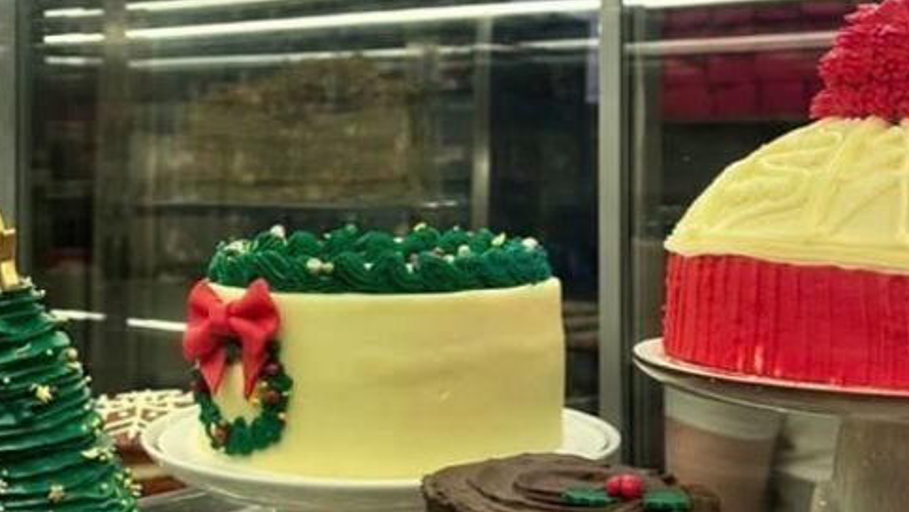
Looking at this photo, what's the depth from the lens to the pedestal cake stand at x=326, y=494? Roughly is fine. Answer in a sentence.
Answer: The pedestal cake stand at x=326, y=494 lies at roughly 126 cm from the camera.
